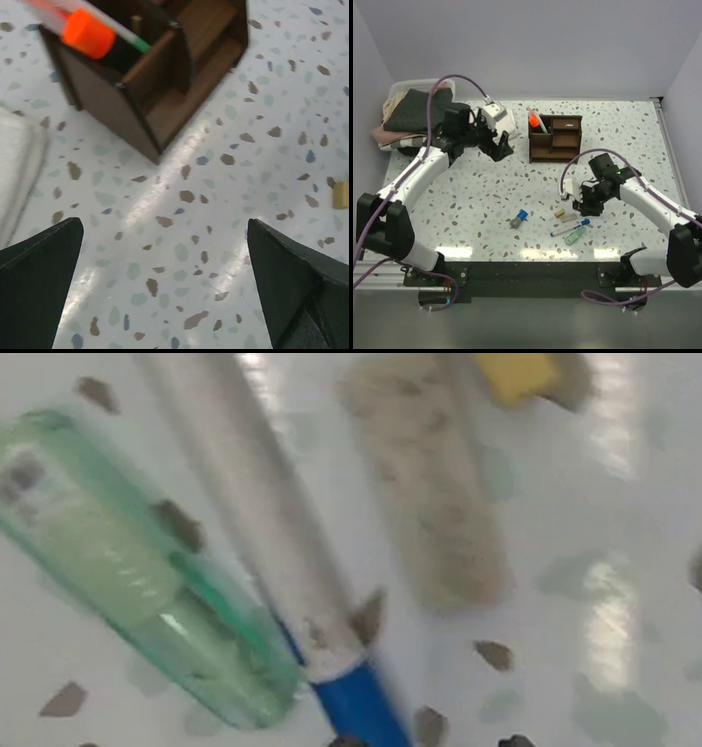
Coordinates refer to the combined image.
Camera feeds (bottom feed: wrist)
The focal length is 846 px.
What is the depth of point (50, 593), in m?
0.20
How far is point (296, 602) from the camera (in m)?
0.18
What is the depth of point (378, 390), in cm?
17.0
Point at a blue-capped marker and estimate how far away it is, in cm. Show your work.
Position in the image: (226, 448)
Edge pixels: (203, 483), (278, 444)
Apparent size = √((278 - 203)² + (483 - 444)²) = 85 px
Actual size ≈ 1.9 cm
Depth = focal length × actual size / apparent size = 846 × 1.9 / 85 = 18.9 cm
